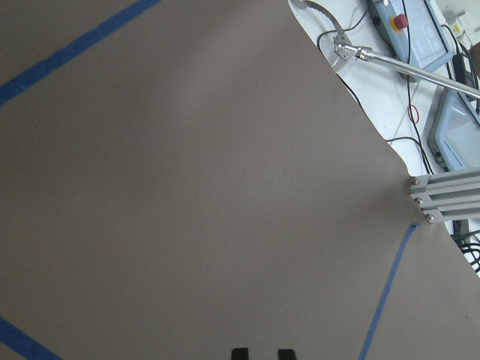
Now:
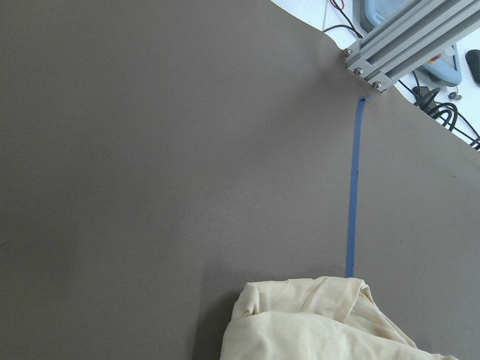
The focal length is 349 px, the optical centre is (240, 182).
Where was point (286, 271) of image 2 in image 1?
out of view
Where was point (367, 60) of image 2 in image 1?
[430, 196]
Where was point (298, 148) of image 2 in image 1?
[348, 255]
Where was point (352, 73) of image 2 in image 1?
[412, 200]
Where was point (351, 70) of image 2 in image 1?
[412, 197]
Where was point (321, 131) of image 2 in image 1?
[371, 244]
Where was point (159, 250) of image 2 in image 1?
[219, 312]
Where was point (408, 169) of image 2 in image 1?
[431, 300]
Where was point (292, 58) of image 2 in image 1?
[368, 173]
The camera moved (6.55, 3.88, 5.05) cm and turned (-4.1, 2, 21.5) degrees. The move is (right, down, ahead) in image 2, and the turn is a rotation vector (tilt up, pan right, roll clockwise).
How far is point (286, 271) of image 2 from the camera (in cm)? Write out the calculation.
Match in image 1: out of view, so can't triangulate
Depth: about 28.7 cm
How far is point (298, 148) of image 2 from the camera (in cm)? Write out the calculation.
Match in image 1: (348, 255)
Lens distortion: small
Corrected for the turn = (348, 255) rotated by (4.1, -2, -21.5) degrees = (348, 188)
Shift in x = 348 - 298 = 50 px
Pixels from centre = 348 - 240 = 108 px
Depth = (focal length * move right - pixels from centre * move ahead) / shift = (349 * 6.55 - 108 * 5.05) / 50 = (2285.95 - 545.4) / 50 = 1740.55 / 50 = 34.8 cm
